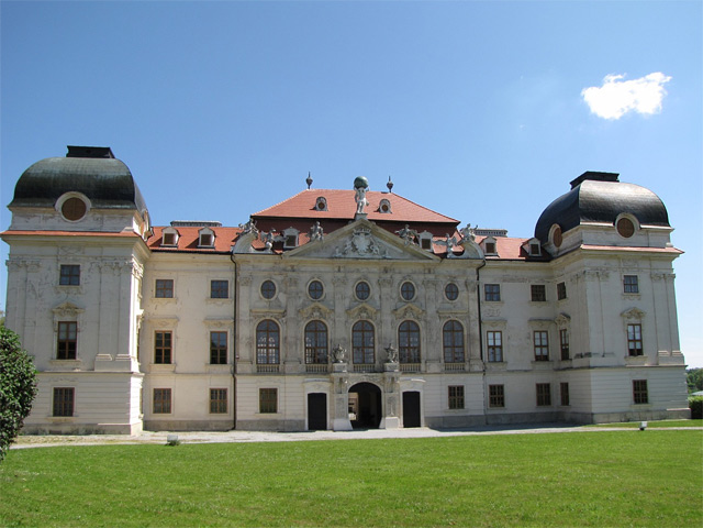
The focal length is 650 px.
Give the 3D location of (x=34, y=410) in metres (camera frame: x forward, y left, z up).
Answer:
(36.41, 17.68, -8.18)

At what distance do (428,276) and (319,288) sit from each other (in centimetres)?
757

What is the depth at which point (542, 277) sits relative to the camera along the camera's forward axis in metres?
46.8

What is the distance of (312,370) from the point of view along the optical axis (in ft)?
138

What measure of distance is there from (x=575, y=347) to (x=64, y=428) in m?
32.3

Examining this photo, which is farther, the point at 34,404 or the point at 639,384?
the point at 639,384

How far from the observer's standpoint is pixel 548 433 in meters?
34.1

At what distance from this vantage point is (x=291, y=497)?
657 inches

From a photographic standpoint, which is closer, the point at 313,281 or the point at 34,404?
the point at 34,404

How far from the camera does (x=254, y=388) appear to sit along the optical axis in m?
41.3

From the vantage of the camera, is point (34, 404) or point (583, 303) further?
point (583, 303)

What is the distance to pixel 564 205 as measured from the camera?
4644cm

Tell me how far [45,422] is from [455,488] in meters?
27.4

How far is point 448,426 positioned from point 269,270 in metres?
15.6

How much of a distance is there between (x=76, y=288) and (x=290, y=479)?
78.5 ft

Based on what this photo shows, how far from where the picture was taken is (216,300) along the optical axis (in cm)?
4234

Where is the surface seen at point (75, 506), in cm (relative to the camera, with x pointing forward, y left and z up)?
(1591, 674, -591)

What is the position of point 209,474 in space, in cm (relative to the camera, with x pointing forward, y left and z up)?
(2048, 447, -660)

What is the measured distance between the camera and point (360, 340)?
43031 mm

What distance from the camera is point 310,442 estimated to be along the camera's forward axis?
31.6 m

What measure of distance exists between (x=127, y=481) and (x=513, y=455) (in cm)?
1365
